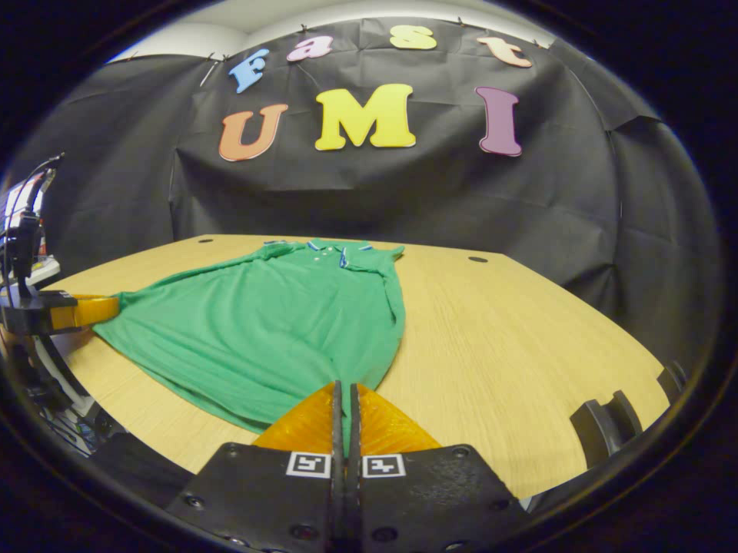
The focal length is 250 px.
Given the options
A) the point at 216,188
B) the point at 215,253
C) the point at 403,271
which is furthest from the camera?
the point at 216,188

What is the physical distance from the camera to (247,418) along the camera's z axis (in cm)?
11.5

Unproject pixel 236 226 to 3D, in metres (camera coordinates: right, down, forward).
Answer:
(-0.514, -0.229, 0.842)

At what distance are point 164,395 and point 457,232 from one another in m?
0.79

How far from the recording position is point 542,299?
1.162ft

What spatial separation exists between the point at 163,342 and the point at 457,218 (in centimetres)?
77.4

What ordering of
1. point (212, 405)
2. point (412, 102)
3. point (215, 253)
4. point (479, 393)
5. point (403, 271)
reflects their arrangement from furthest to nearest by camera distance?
1. point (412, 102)
2. point (215, 253)
3. point (403, 271)
4. point (479, 393)
5. point (212, 405)

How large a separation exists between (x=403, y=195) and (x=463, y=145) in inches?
10.79

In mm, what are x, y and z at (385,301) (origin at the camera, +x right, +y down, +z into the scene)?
(21, 36, 310)

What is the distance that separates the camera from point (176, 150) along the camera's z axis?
28.44 inches

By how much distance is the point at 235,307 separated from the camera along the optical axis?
26.0 cm

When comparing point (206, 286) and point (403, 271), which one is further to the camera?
point (403, 271)

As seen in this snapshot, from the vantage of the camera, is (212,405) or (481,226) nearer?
(212,405)

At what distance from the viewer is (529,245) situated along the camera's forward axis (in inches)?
25.79

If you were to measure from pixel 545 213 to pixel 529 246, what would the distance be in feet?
0.45

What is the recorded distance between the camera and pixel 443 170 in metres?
0.66

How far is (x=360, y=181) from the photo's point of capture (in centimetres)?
72.4

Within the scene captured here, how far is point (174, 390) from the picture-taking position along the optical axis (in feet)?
0.40

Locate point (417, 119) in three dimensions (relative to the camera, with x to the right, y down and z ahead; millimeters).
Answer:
(163, -562, 612)

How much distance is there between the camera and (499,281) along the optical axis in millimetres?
431

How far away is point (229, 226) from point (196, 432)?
93.8 cm

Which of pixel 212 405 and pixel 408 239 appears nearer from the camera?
pixel 212 405

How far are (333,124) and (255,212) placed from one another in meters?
0.46
